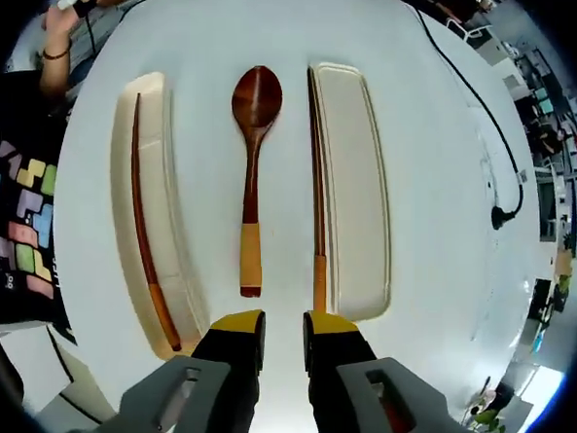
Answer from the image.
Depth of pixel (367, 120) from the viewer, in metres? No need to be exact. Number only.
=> 0.16
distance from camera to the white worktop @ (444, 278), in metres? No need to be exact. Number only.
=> 0.17
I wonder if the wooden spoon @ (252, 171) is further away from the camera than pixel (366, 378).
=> Yes.
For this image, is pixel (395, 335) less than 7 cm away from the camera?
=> No.
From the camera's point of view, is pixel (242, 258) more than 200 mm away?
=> No.
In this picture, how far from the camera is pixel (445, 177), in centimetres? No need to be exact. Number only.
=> 18
